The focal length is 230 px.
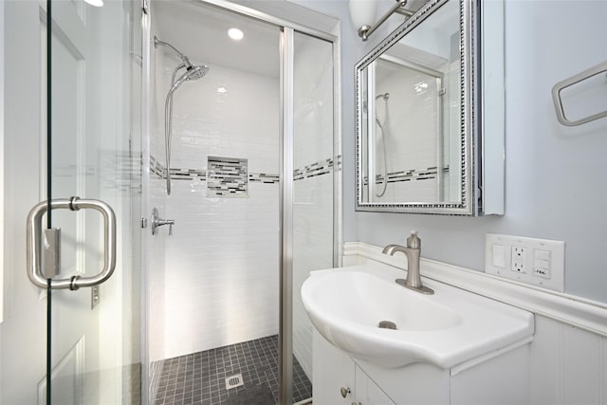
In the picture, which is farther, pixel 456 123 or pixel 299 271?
pixel 299 271

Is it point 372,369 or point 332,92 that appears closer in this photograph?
point 372,369

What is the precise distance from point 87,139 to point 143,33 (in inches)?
33.6

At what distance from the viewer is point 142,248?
1.08 meters

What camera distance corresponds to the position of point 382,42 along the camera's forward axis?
1.02 metres

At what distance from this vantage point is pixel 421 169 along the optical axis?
90 cm

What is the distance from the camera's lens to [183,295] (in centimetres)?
176

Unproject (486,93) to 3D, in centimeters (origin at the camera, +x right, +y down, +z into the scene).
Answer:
(52, -31, 66)

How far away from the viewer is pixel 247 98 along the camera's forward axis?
1.93m

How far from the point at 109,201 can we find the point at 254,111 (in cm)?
149

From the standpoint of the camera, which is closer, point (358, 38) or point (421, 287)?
point (421, 287)

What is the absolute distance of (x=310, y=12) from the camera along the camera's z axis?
122cm

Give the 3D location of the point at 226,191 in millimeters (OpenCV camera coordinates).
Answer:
(-632, -93, 1909)

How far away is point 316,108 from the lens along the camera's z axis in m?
1.39

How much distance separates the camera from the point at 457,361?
47cm

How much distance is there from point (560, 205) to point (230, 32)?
1.79 m

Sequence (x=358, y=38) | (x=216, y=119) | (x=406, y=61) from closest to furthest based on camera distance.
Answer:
(x=406, y=61), (x=358, y=38), (x=216, y=119)

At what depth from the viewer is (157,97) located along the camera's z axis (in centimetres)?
149

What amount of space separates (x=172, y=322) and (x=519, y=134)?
216 cm

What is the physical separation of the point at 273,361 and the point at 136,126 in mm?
1627

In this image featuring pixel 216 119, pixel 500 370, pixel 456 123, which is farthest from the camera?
pixel 216 119

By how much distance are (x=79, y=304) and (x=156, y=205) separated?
98 centimetres

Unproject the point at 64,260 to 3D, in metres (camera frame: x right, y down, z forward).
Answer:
(-0.48, 0.12, 0.47)
